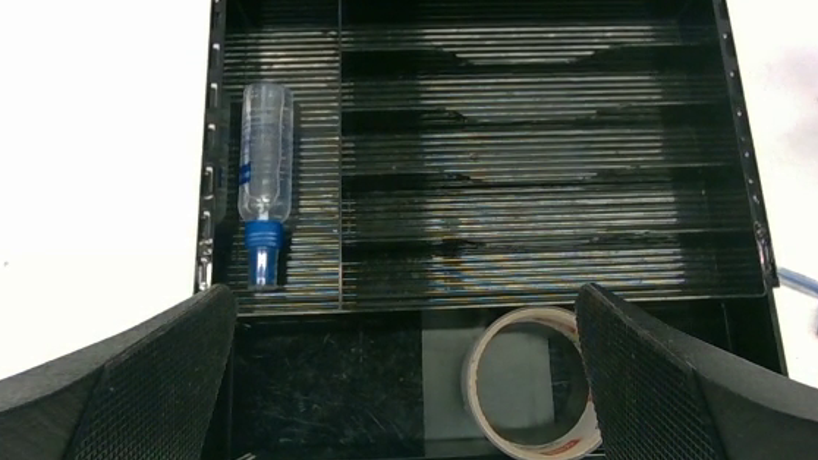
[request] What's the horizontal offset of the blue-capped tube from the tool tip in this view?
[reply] 3.6 inches left.
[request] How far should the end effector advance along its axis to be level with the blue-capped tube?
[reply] 6.9 inches.
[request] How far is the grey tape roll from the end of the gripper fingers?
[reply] 8.9 inches.
